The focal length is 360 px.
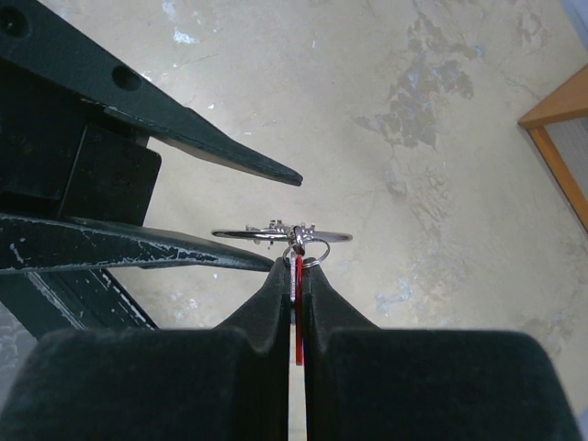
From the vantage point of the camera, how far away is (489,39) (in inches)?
19.23

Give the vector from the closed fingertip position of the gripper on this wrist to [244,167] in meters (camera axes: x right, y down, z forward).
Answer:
(-0.022, -0.040, 0.002)

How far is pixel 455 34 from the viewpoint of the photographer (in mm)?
481

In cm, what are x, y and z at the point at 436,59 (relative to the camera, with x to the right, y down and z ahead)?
(18.4, -22.3, 48.0)

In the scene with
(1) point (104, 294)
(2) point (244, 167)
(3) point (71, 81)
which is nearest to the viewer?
(3) point (71, 81)

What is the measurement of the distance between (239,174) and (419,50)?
0.289 meters

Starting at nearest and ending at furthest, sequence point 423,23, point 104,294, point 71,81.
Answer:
1. point 71,81
2. point 104,294
3. point 423,23

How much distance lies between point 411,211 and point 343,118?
0.155 metres

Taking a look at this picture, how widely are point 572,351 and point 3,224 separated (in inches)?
27.66

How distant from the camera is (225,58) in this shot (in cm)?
44.2

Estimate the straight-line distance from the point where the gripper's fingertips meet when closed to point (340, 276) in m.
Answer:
0.346

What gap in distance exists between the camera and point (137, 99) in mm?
129

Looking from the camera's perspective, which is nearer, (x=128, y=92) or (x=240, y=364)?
(x=240, y=364)

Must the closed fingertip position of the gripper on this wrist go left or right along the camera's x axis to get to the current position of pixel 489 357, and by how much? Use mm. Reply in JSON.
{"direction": "right", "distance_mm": 19}

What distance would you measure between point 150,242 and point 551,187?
57.5cm

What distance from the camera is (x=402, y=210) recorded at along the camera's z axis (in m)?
0.492

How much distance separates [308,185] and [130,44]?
0.273 m

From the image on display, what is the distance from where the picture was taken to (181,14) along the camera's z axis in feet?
1.413

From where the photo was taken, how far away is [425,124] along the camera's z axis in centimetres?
48.6

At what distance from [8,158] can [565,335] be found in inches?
27.05

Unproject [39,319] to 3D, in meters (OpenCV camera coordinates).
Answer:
(-0.314, 0.113, 0.429)

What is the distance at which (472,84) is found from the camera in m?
0.490

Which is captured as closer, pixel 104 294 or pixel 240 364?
pixel 240 364

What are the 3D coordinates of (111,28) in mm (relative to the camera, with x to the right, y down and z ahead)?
(-223, -233, 421)

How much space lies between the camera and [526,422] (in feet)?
0.097

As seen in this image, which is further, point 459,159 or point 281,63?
point 459,159

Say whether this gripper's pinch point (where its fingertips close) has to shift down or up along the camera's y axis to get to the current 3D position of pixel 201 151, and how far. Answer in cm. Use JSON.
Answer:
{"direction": "up", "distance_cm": 4.6}
